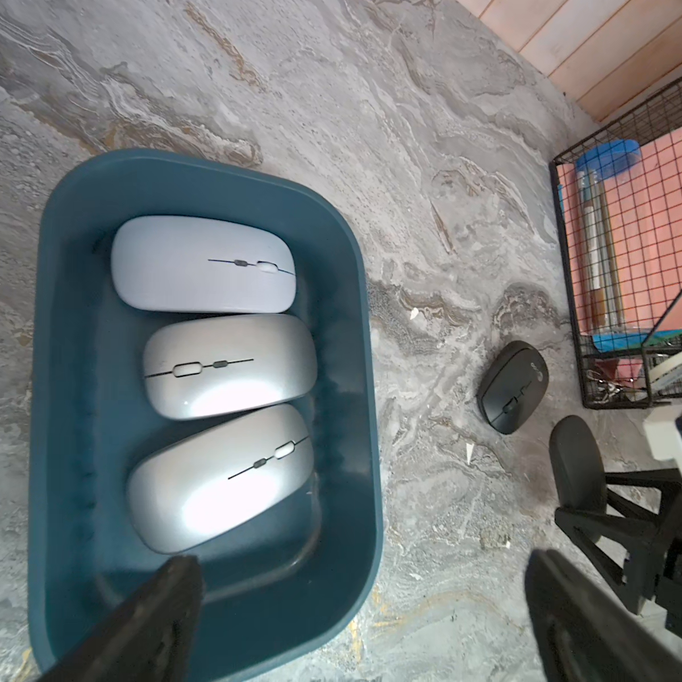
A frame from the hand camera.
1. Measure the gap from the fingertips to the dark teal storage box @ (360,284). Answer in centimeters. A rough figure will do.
17 centimeters
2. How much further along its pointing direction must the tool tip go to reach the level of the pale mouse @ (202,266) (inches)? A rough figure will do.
7 inches
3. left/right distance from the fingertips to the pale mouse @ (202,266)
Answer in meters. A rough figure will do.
0.10 meters to the left
